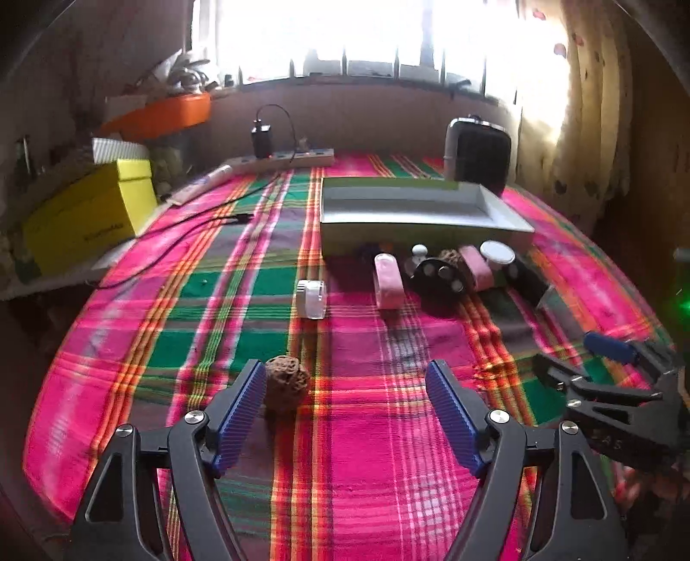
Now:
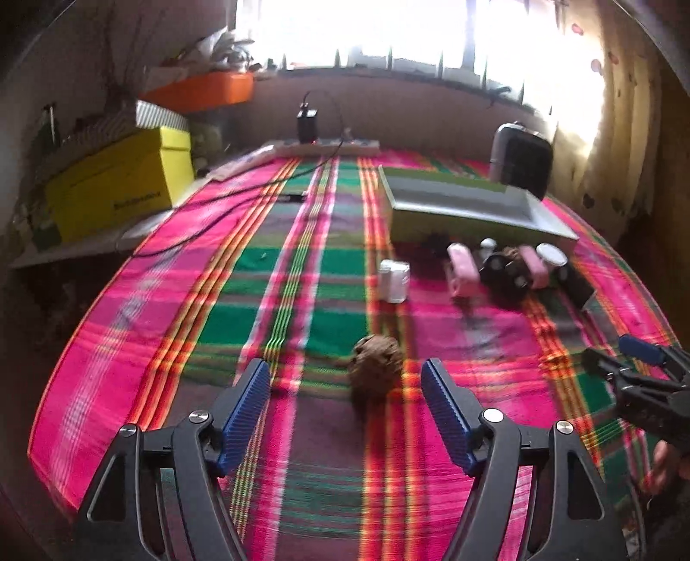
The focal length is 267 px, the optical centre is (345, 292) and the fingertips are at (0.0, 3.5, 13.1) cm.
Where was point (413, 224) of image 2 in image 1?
[344, 236]
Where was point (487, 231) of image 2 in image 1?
[429, 234]
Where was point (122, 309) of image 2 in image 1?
[91, 338]
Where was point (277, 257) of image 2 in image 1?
[216, 281]
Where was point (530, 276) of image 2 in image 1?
[472, 278]
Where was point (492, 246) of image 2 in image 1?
[423, 251]
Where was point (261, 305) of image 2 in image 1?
[198, 329]
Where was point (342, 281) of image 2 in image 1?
[271, 301]
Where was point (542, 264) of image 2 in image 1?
[486, 264]
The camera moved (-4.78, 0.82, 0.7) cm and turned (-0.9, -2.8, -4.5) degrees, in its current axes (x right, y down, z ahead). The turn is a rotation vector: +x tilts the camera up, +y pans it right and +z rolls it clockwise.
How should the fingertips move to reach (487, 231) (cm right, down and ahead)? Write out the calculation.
In image 1: (429, 234)
Lens distortion: too large to triangulate
Depth by eye ≈ 22.9 cm
Right of the camera ≈ 13.9 cm
Down from the camera ≈ -6.0 cm
From the fingertips = (right, down, depth) − fingertips = (13.9, -6.0, 22.9) − (0.0, 3.5, 13.1) = (13.9, -9.5, 9.8) cm
Would closing now pinch that exact spot? no
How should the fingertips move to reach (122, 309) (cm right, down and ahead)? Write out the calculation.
In image 1: (91, 338)
Lens distortion: too large to triangulate
Depth by eye ≈ 17.3 cm
Right of the camera ≈ -19.5 cm
Down from the camera ≈ 1.4 cm
From the fingertips = (right, down, depth) − fingertips = (-19.5, 1.4, 17.3) − (0.0, 3.5, 13.1) = (-19.5, -2.1, 4.2) cm
Would closing now pinch that exact spot? no
